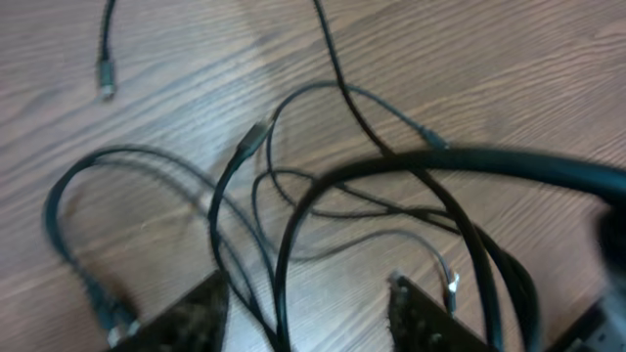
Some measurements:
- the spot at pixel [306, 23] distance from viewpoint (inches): 12
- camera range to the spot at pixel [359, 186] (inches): 13
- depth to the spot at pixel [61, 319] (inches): 9
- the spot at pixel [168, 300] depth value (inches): 10
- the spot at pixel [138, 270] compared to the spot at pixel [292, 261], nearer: spot at pixel [138, 270]
